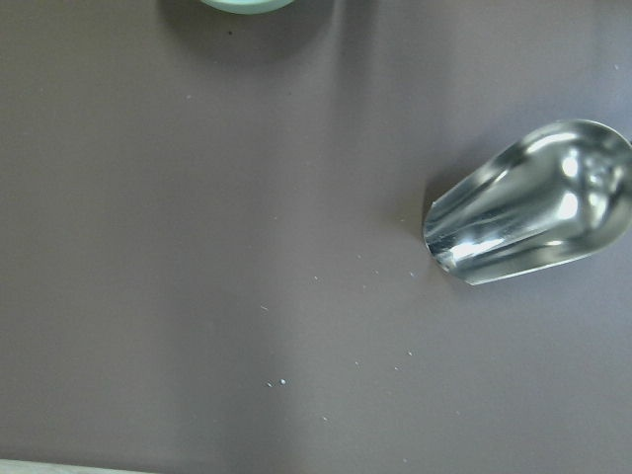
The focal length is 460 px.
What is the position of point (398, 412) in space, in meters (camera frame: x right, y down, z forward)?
(0.064, 0.140, 0.362)

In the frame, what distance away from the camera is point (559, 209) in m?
0.33

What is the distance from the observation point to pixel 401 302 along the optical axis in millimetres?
359

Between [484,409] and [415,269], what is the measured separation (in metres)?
0.12

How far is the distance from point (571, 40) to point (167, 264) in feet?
1.18

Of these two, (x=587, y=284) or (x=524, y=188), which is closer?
(x=524, y=188)

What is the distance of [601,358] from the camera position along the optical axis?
36.2cm

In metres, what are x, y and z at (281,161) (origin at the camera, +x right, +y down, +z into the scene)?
(-0.027, -0.058, 0.354)

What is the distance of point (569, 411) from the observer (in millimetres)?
363

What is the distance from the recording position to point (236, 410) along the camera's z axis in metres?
0.36

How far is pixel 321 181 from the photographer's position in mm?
355

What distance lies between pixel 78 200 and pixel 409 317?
0.27 meters

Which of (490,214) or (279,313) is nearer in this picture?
(490,214)

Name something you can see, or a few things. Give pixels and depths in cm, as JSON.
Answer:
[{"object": "metal scoop", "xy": [529, 202], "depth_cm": 32.8}]

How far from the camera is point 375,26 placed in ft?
1.15

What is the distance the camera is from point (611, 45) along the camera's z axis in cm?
35.2

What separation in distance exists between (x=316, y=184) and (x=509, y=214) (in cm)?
14.4
